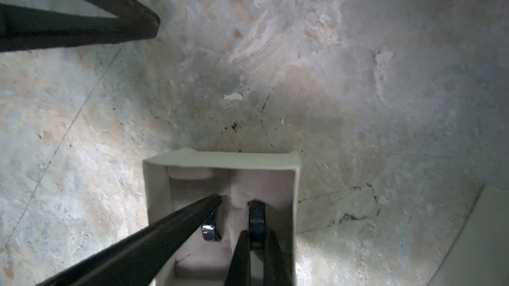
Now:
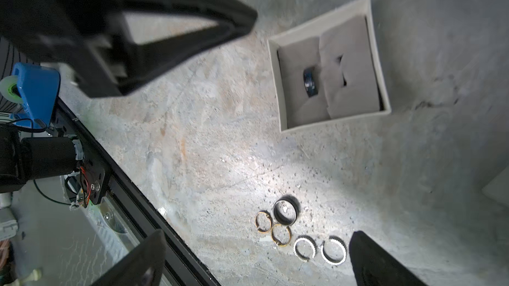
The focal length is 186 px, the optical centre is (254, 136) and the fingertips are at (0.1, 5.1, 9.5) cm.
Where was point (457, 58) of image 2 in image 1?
[372, 163]
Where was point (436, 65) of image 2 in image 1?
[352, 172]
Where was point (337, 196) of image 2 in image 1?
out of view
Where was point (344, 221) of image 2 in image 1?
out of view
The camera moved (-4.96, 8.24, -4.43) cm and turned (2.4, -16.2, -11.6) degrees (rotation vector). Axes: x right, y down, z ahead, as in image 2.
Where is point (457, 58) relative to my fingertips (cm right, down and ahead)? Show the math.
In image 1: (372, 163)
Lens distortion: small
With the camera's turn undone = (372, 163) rotated by (-2.4, 16.2, 11.6) degrees = (454, 216)
Parallax in y = 216 - 58 = 158 px
Pixels from centre = 216 - 136 = 80 px
Depth = (focal length * move down - pixels from centre * move ahead) / parallax = (186 * 8.24 - 80 * (-4.43)) / 158 = (1532.64 - (-354.4)) / 158 = 1887.04 / 158 = 11.9 cm
Right of the camera: about 13.0 cm
Down from the camera: about -4.7 cm
From the fingertips = (right, down, depth) - fingertips = (13.0, -4.7, 11.9) - (0.1, 5.1, 9.5) = (12.9, -9.8, 2.4) cm
If I closed now, would that point be between the fingertips? no
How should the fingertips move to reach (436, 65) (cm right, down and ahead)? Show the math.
In image 1: (352, 172)
Lens distortion: small
With the camera's turn undone = (352, 172) rotated by (-2.4, 16.2, 11.6) degrees = (422, 219)
Parallax in y = 219 - 65 = 154 px
Pixels from centre = 219 - 136 = 83 px
Depth = (focal length * move down - pixels from centre * move ahead) / parallax = (186 * 8.24 - 83 * (-4.43)) / 154 = (1532.64 - (-367.69)) / 154 = 1900.33 / 154 = 12.3 cm
Right of the camera: about 12.1 cm
Down from the camera: about -4.4 cm
From the fingertips = (right, down, depth) - fingertips = (12.1, -4.4, 12.3) - (0.1, 5.1, 9.5) = (12.0, -9.5, 2.8) cm
If I closed now, would that point be between the fingertips? no
